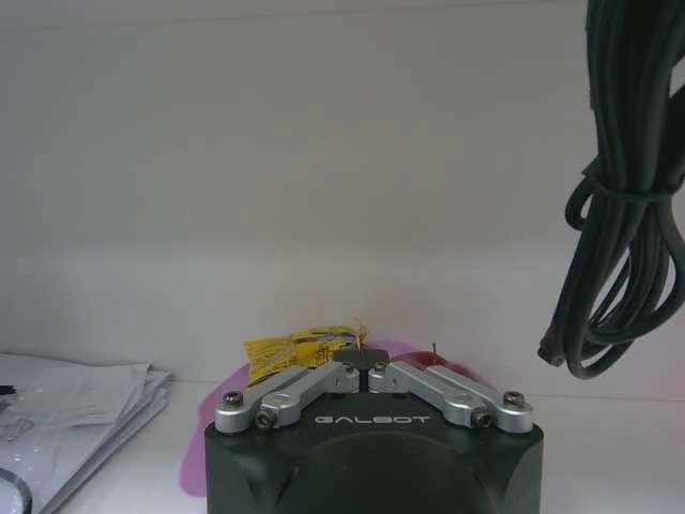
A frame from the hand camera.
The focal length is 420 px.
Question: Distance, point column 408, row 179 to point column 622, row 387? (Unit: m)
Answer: I'd say 0.273 m.

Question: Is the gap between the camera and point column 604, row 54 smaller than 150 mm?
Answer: Yep.

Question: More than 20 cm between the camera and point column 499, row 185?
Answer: Yep.

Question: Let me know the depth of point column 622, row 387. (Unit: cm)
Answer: Point column 622, row 387 sits about 37.8 cm away.

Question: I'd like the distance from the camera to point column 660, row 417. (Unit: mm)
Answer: Maybe 358 mm.

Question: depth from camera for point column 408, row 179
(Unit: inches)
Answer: Around 13.5 in.

